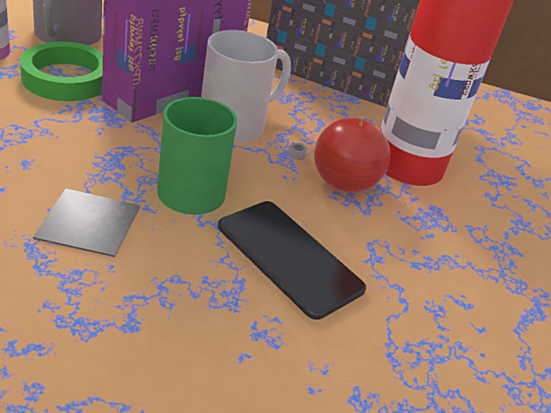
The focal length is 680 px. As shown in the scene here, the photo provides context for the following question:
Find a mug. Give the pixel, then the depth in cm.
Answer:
(244, 77), 72.0 cm

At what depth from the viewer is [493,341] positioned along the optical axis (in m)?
0.597

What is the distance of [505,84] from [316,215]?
2.308ft

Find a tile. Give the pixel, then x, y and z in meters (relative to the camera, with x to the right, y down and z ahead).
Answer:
(87, 223), at (-0.172, 0.015, 0.623)

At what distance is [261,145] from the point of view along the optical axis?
0.776 m

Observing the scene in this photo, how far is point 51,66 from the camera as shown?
83.3 centimetres

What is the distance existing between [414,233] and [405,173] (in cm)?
9.0

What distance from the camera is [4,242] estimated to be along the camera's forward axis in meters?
0.590

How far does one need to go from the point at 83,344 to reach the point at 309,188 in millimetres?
302

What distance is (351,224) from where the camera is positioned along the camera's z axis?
69.1cm

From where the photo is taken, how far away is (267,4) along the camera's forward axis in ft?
4.150

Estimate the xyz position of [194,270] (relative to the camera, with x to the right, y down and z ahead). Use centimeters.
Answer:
(-7.2, 5.7, 60.3)

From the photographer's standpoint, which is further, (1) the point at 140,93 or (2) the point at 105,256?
(1) the point at 140,93

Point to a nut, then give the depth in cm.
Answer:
(297, 151), 76.2 cm

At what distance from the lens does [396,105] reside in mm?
732

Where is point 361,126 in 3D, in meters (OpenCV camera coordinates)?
(0.090, -0.084, 0.700)

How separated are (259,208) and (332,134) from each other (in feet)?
0.362

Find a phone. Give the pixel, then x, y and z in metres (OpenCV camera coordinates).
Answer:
(292, 259), at (0.016, 0.049, 0.623)

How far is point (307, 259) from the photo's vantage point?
0.626m
